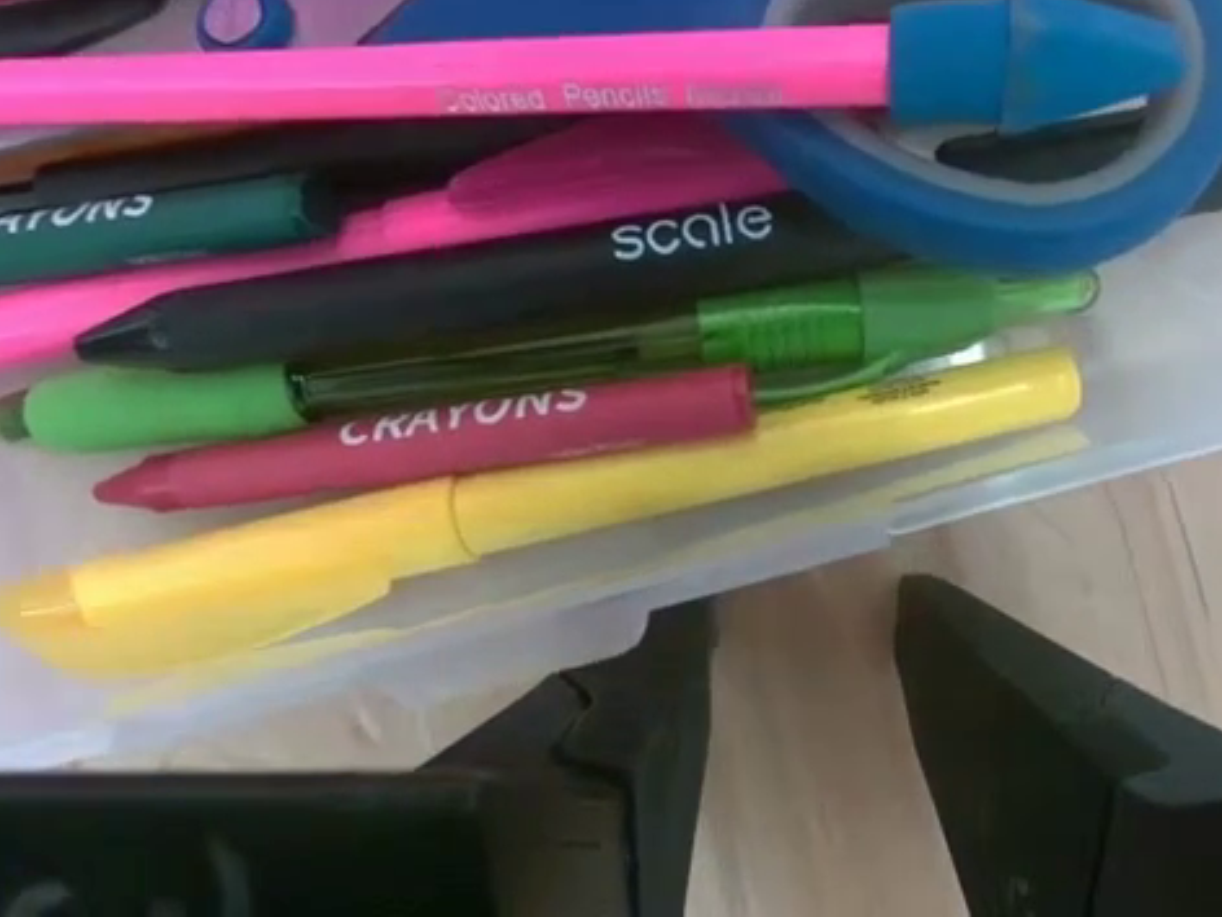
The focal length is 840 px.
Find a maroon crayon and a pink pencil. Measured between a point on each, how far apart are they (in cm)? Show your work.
Maroon crayon: at (444, 436), depth ≈ 9.6 cm
Pink pencil: at (392, 86), depth ≈ 7.7 cm
Offset in the image plane ≈ 3.2 cm
Depth offset = 9.6 − 7.7 = 1.9 cm
Distance = √(offset in the image plane² + depth offset²) = √(3.2² + 1.9²) = 3.7 cm
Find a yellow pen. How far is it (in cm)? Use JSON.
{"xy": [547, 514], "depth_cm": 9.8}
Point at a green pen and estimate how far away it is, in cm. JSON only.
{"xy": [677, 350], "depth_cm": 9.6}
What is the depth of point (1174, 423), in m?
0.107
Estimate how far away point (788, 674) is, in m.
0.109
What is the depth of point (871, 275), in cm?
9.5
